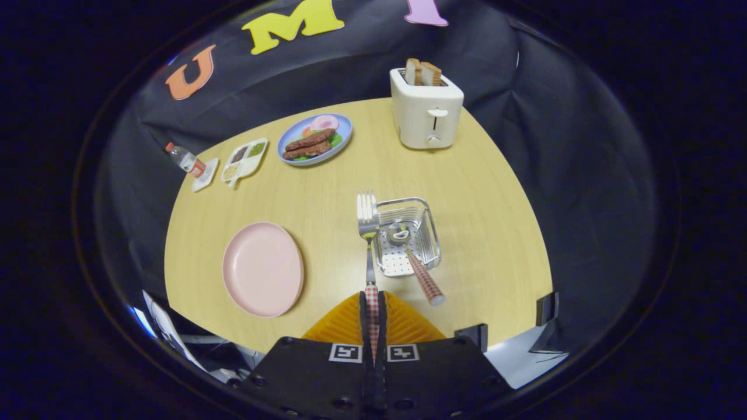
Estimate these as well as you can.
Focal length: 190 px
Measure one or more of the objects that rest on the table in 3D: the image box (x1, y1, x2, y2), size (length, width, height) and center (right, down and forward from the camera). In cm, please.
1. pink plate: [222, 222, 303, 317], [22.7, 20.7, 2.9], [-23.2, 13.7, 30.7] cm

